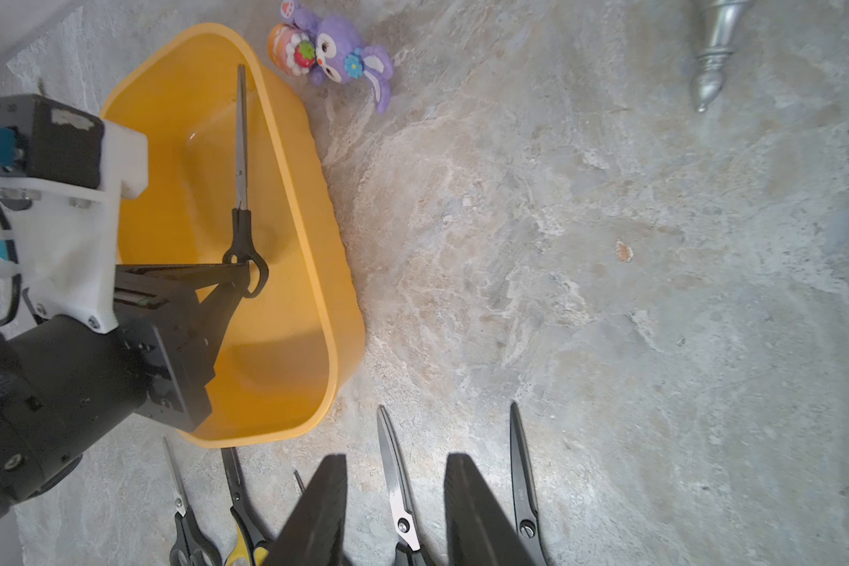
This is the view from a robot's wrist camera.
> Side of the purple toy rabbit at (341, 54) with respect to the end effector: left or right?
Left.
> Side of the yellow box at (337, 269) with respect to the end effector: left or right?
Left.
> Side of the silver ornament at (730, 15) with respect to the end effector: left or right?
Right.
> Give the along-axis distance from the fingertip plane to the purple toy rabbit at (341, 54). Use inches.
7.7 in.
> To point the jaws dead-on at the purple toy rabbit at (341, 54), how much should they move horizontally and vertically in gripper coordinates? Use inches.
Left by 1.4 in / up by 3.8 in.
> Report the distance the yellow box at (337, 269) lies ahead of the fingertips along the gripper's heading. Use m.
0.158 m.
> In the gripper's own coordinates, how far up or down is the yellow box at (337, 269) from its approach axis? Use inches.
Down by 1.1 in.
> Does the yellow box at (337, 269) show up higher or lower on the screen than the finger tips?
Higher.
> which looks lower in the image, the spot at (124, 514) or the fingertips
The spot at (124, 514).
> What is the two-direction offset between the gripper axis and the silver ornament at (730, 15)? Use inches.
Right by 6.0 in / up by 4.3 in.
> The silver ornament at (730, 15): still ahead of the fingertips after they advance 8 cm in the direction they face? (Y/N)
Y.
